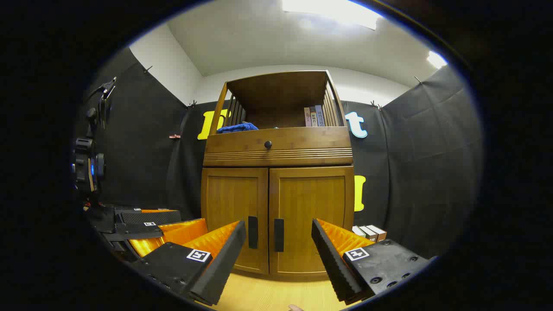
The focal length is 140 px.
the spot at (349, 132) compared to the handles at (279, 235), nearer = handles at (279, 235)
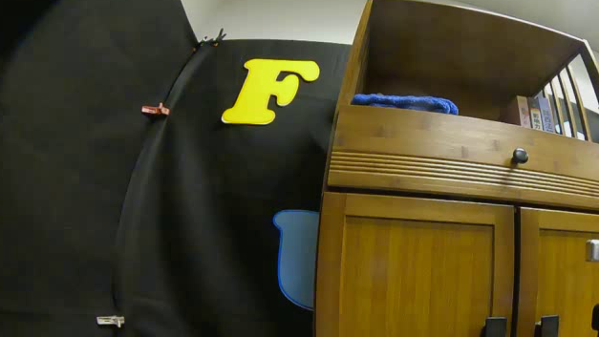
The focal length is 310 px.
the spot at (349, 164) compared to the spot at (234, 196), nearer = spot at (349, 164)
